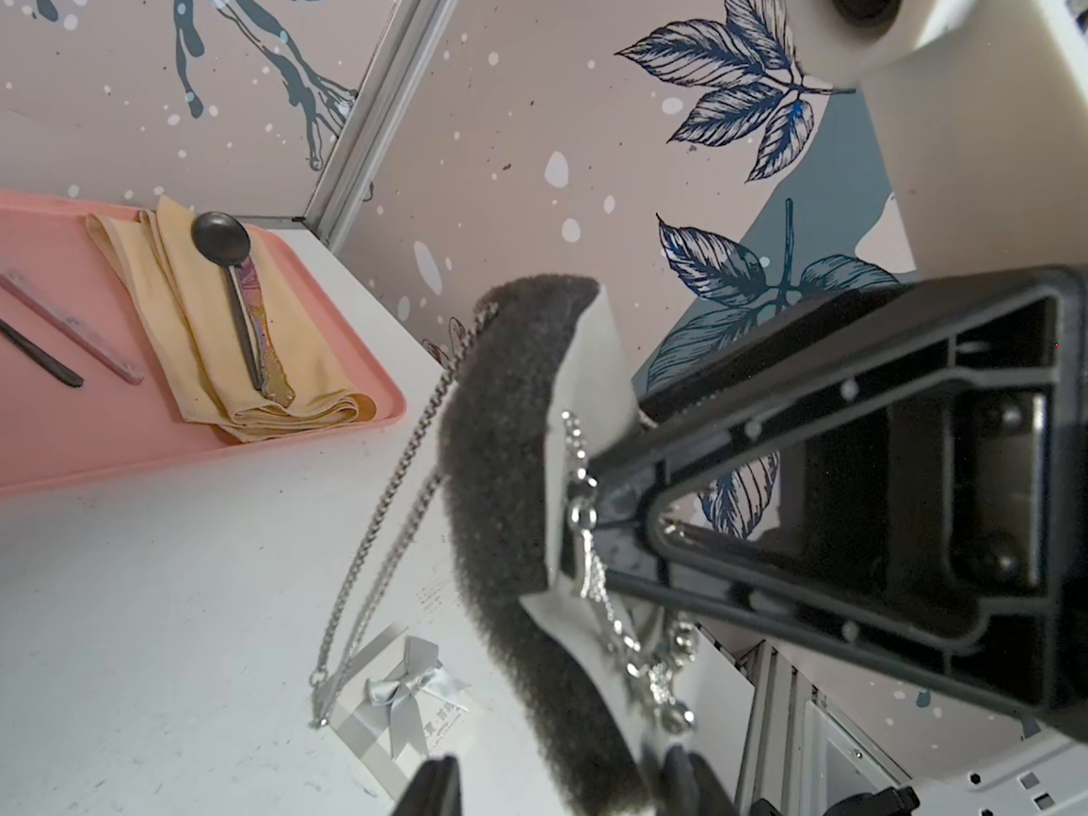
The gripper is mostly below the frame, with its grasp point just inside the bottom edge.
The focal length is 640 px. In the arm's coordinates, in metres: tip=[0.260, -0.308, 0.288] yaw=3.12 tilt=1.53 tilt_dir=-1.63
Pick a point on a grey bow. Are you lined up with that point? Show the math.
Grey bow: pixel (389, 713)
Where the gripper would land if lowered vertically: (559, 780)
Gap right in the image ≈ 0.049 m (measured in the arm's xy plane; from this camera angle, the point appears left of the landing spot)
Gap up in the image ≈ 0.187 m
Image right, in the arm's axes = (cos(yaw), sin(yaw)) = (cos(3.12), sin(3.12)) = (-1.000, 0.022)
Image up, in the arm's axes = (-sin(yaw), cos(yaw)) = (-0.022, -1.000)
Move = gap right × image right + gap up × image up = 0.049 × (-1.000, 0.022) + 0.187 × (-0.022, -1.000) = (-0.053, -0.186) m
Target = tip + move = (0.260, -0.308) + (-0.053, -0.186) = (0.207, -0.494) m
Distance to move = √((-0.053)² + (-0.186)²) = 0.193 m
Lined up (within 0.02 m)? 0.193 ≥ 0.02, so no
